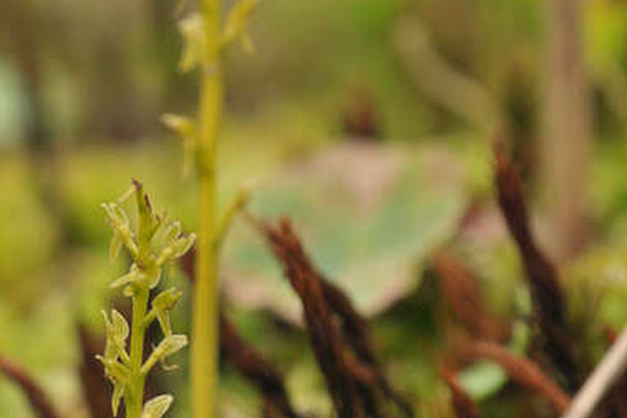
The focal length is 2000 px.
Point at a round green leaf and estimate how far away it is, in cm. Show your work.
Pixel: (352, 223)
Opposite edges: (224, 276), (463, 176)
Apparent span = sqrt((463 - 224)**2 + (276 - 176)**2) = 259 px
True span ~ 3.6 cm
Depth = focal length * true span / apparent span = 2000 * 3.6 / 259 = 27.8 cm
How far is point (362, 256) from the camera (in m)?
0.273
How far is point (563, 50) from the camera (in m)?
0.262
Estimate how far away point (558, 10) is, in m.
0.260
